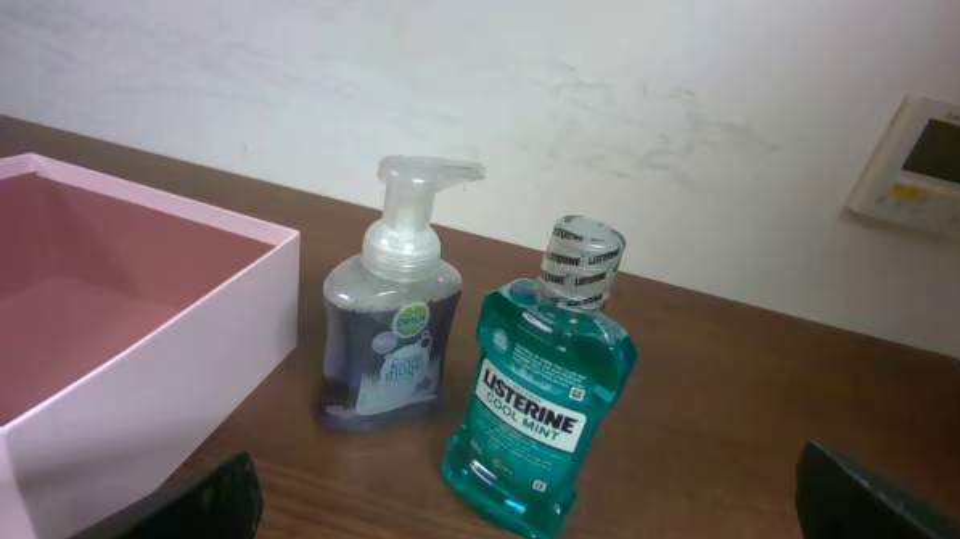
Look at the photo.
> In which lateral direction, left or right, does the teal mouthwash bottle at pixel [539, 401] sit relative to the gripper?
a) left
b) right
b
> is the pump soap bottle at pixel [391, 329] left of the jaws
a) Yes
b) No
a
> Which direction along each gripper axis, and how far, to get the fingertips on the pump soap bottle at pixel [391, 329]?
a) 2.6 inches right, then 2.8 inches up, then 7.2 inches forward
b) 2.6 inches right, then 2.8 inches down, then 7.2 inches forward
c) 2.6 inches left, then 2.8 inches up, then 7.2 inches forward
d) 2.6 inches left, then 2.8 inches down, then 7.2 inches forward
d
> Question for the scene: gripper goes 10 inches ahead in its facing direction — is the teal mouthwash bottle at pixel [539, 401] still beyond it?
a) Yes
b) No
b
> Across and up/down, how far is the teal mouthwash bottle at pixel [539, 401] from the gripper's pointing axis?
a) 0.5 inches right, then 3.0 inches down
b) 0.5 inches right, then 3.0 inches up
a
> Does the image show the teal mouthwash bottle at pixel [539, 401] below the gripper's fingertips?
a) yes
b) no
b
